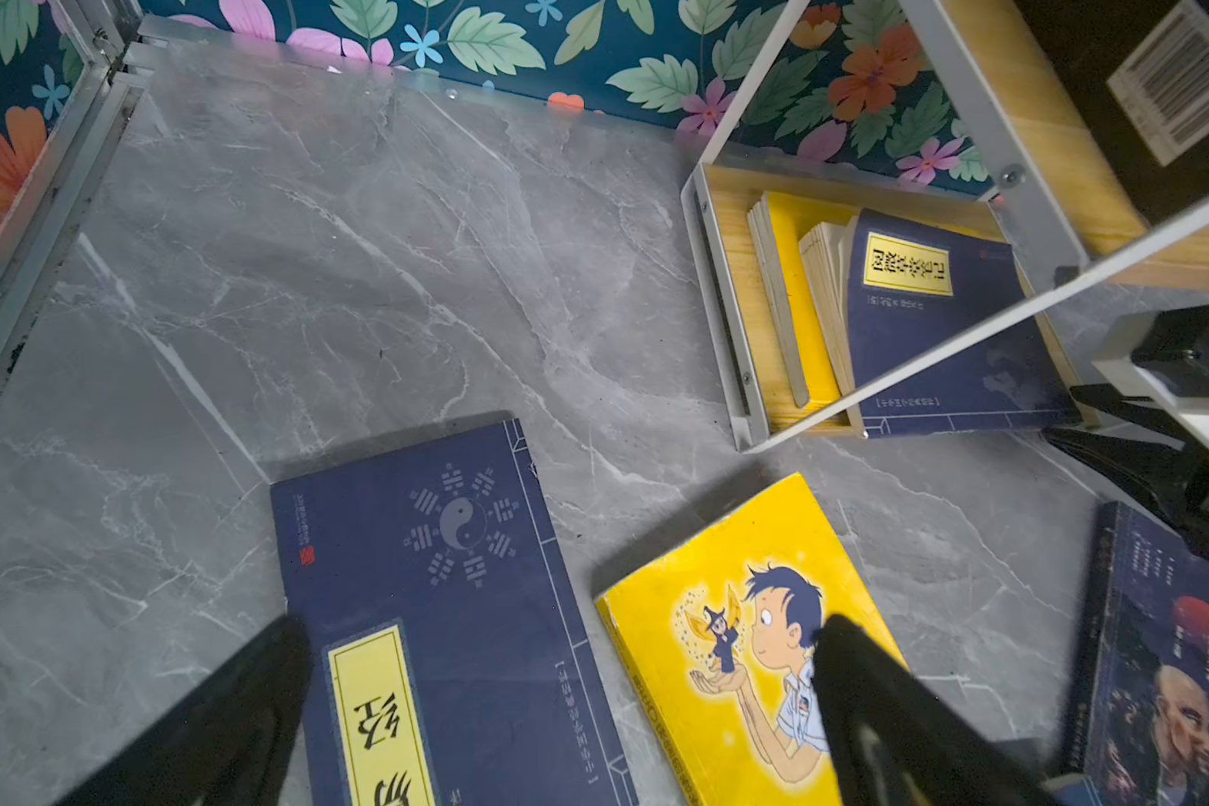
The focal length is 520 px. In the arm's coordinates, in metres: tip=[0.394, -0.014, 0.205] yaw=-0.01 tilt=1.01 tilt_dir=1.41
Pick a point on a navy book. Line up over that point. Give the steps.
Navy book: at (453, 713)
Spot straight below the gripper: (469, 665)
Error right in the picture ≈ -0.006 m
Error up in the picture ≈ -0.018 m
Picture right, in the arm's axes = (cos(yaw), sin(yaw)) = (cos(-0.01), sin(-0.01)) = (1.000, -0.010)
Picture up, in the arm's axes = (-sin(yaw), cos(yaw)) = (0.010, 1.000)
Move = error right · picture right + error up · picture up = -0.006 · (1.000, -0.010) + (-0.018) · (0.010, 1.000) = (-0.006, -0.018) m
Target = tip + move = (0.394, -0.014) + (-0.006, -0.018) = (0.388, -0.032) m
Length of the move = √((-0.006)² + (-0.018)²) = 0.019 m
Lined up already (within 0.02 m)? 0.019 < 0.02, so yes
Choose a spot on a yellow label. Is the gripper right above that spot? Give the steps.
Yellow label: at (382, 741)
Spot straight below the gripper: (469, 665)
Error right in the picture ≈ -0.035 m
Error up in the picture ≈ -0.026 m
Picture right, in the arm's axes = (cos(yaw), sin(yaw)) = (cos(-0.01), sin(-0.01)) = (1.000, -0.010)
Picture up, in the arm's axes = (-sin(yaw), cos(yaw)) = (0.010, 1.000)
Move = error right · picture right + error up · picture up = -0.035 · (1.000, -0.010) + (-0.026) · (0.010, 1.000) = (-0.035, -0.026) m
Target = tip + move = (0.394, -0.014) + (-0.035, -0.026) = (0.359, -0.040) m
Length of the move = √((-0.035)² + (-0.026)²) = 0.044 m
Lined up (within 0.02 m)? 0.044 ≥ 0.02, so no
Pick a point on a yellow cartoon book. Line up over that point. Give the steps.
Yellow cartoon book: at (715, 617)
Spot straight below the gripper: (469, 665)
Error right in the picture ≈ 0.130 m
Error up in the picture ≈ 0.020 m
Picture right, in the arm's axes = (cos(yaw), sin(yaw)) = (cos(-0.01), sin(-0.01)) = (1.000, -0.010)
Picture up, in the arm's axes = (-sin(yaw), cos(yaw)) = (0.010, 1.000)
Move = error right · picture right + error up · picture up = 0.130 · (1.000, -0.010) + 0.020 · (0.010, 1.000) = (0.130, 0.019) m
Target = tip + move = (0.394, -0.014) + (0.130, 0.019) = (0.524, 0.005) m
Length of the move = √(0.130² + 0.019²) = 0.131 m
Lined up already (within 0.02 m)? 0.131 ≥ 0.02, so no
